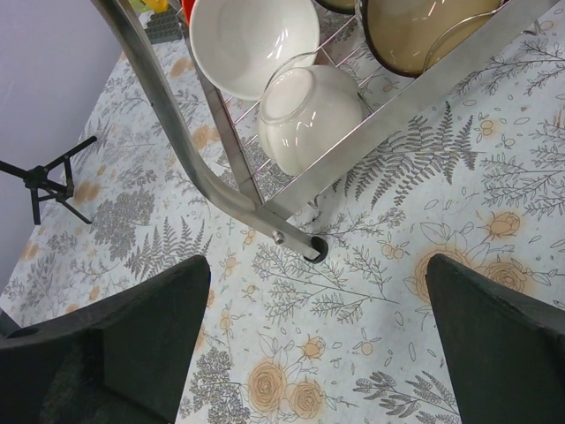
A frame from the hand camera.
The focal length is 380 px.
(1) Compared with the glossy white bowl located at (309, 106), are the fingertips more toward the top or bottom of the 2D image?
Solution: Bottom
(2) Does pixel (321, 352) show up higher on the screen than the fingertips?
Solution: No
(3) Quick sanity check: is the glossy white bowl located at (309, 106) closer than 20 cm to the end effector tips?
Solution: Yes
